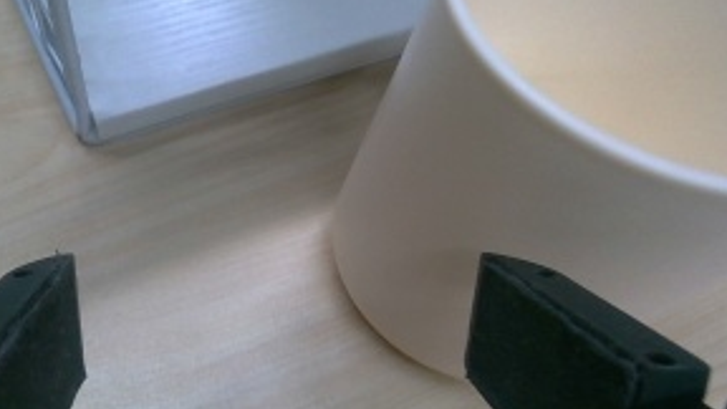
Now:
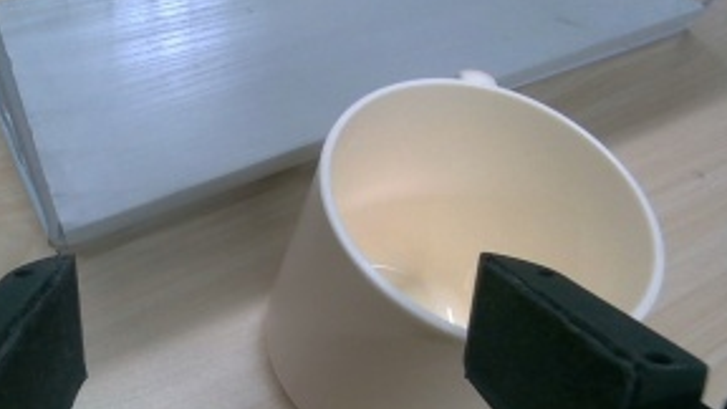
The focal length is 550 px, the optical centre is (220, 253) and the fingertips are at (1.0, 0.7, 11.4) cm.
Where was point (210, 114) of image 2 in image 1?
[262, 4]
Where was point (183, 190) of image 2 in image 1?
[234, 81]
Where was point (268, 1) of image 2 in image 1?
out of view
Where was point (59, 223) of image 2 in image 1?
[91, 115]
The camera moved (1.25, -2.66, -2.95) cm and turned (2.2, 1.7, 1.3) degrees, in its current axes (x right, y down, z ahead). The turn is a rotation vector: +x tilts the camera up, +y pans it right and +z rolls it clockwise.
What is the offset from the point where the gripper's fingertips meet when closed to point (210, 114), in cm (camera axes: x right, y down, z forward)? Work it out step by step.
In image 1: (262, 4)
Lens distortion: small
Corrected for the turn = (262, 4) rotated by (-2.2, -1.7, -1.3) degrees = (240, 29)
Shift in y = 29 − 114 = -85 px
Pixels from centre = 29 − 253 = -224 px
Depth = (focal length × move down − pixels from centre × move ahead) / shift = (550 × (-2.66) − (-224) × (-2.95)) / (-85) = (-1463 − 660.8) / (-85) = -2123.8 / (-85) = 25.0 cm
Right of the camera = (x − centre x) × depth / focal length = (210 − 220) × 25.0 / 550 = -0.5 cm
Down from the camera = (y − centre y) × depth / focal length = (114 − 253) × 25.0 / 550 = -6.3 cm
From the fingertips = (right, down, depth) − fingertips = (-0.5, -6.3, 25.0) − (1.0, 0.7, 11.4) = (-1.5, -7.0, 13.6) cm
Between the fingers? no
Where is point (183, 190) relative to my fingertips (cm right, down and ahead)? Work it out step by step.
In image 1: (234, 81)
Lens distortion: small
Corrected for the turn = (234, 81) rotated by (-2.2, -1.7, -1.3) degrees = (214, 104)
Shift in y = 104 − 190 = -86 px
Pixels from centre = 104 − 253 = -149 px
Depth = (focal length × move down − pixels from centre × move ahead) / shift = (550 × (-2.66) − (-149) × (-2.95)) / (-86) = (-1463 − 439.55) / (-86) = -1902.55 / (-86) = 22.1 cm
Right of the camera = (x − centre x) × depth / focal length = (183 − 220) × 22.1 / 550 = -1.5 cm
Down from the camera = (y − centre y) × depth / focal length = (190 − 253) × 22.1 / 550 = -2.5 cm
From the fingertips = (right, down, depth) − fingertips = (-1.5, -2.5, 22.1) − (1.0, 0.7, 11.4) = (-2.5, -3.2, 10.7) cm
Between the fingers? no
